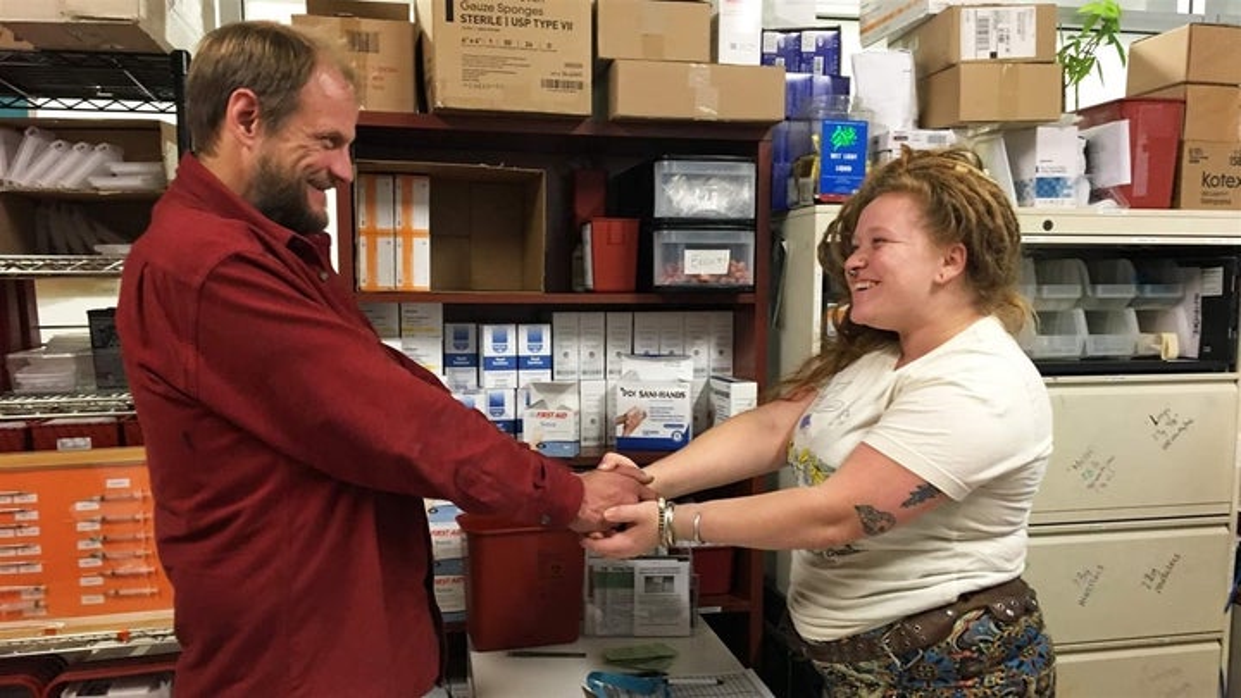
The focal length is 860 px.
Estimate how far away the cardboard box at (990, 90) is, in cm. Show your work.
Edges: (918, 98), (1063, 88)
Real size ≈ 36.8 cm
Apparent size = √((1063 − 918)² + (98 − 88)²) = 145 px
Distance from the camera = focal length × real size ÷ apparent size = 860 × 36.8 ÷ 145 = 218.3 cm
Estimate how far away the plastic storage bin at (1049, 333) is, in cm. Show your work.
Edges: (1019, 337), (1087, 337)
Real size ≈ 18.2 cm
Apparent size = 1087 − 1019 = 68 px
Distance from the camera = focal length × real size ÷ apparent size = 860 × 18.2 ÷ 68 = 230.2 cm
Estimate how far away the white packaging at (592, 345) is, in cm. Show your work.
Edges: (592, 312), (592, 379)
Real size ≈ 18.2 cm
Apparent size = 379 − 312 = 67 px
Distance from the camera = focal length × real size ÷ apparent size = 860 × 18.2 ÷ 67 = 233.6 cm
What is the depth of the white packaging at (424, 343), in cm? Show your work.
Edges: (439, 302), (439, 376)
Real size ≈ 18.9 cm
Apparent size = 376 − 302 = 74 px
Distance from the camera = focal length × real size ÷ apparent size = 860 × 18.9 ÷ 74 = 219.6 cm
